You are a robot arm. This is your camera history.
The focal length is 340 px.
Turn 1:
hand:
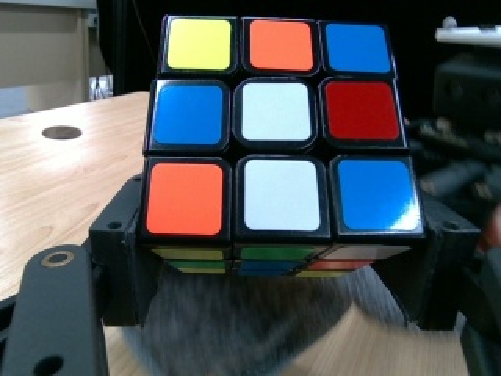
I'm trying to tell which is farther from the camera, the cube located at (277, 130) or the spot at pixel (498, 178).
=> spot at pixel (498, 178)
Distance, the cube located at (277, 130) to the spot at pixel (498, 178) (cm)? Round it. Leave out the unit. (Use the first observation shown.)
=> 14
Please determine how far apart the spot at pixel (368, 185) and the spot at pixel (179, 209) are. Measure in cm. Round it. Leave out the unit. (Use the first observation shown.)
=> 4
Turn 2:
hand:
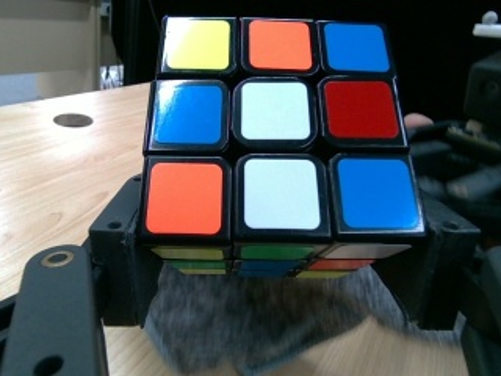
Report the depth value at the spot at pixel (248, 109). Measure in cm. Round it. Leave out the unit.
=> 8
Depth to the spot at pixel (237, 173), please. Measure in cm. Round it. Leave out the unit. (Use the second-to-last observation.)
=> 7
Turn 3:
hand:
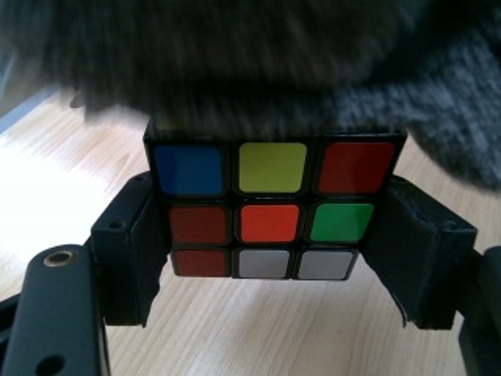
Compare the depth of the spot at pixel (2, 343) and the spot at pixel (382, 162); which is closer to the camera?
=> spot at pixel (2, 343)
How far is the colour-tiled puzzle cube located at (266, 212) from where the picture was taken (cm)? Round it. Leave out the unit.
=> 9
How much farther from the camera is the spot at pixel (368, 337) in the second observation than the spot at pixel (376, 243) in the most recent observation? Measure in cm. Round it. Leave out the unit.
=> 15
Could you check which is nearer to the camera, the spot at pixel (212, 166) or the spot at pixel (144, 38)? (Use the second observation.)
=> spot at pixel (212, 166)
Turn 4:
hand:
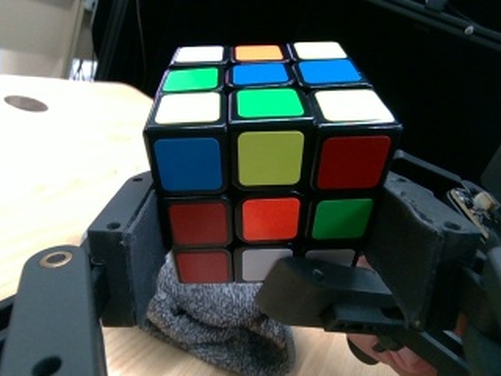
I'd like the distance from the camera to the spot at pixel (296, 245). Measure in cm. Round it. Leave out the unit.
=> 10
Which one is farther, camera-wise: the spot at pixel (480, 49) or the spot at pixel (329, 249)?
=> spot at pixel (480, 49)
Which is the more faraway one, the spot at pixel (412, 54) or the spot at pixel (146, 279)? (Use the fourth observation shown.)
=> spot at pixel (412, 54)
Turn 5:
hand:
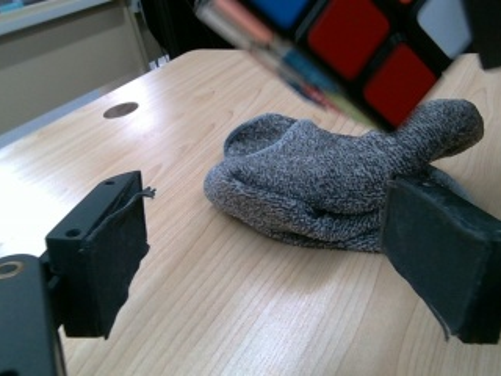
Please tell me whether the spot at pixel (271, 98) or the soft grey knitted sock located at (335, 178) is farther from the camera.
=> spot at pixel (271, 98)
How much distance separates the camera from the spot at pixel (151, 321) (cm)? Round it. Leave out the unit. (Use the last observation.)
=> 19
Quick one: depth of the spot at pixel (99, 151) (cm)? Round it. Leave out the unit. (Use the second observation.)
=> 39
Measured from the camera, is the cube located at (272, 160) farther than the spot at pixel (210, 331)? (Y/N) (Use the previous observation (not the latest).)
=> N
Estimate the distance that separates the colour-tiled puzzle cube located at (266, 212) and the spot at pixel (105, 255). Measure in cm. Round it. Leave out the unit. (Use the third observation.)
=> 4
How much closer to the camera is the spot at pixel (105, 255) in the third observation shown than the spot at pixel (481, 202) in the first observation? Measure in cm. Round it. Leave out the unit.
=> 8
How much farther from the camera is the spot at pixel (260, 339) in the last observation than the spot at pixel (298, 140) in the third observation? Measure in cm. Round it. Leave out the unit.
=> 9
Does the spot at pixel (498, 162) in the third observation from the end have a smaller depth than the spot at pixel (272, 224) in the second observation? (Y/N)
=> N
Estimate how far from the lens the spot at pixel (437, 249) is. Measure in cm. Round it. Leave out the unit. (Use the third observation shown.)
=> 7
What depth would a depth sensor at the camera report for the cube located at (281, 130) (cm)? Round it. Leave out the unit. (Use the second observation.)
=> 8
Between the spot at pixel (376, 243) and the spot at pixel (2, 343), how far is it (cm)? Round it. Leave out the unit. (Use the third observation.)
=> 9
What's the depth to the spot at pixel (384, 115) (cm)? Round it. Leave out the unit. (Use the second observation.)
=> 8
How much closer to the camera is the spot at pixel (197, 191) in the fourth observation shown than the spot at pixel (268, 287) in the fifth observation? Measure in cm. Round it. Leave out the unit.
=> 10
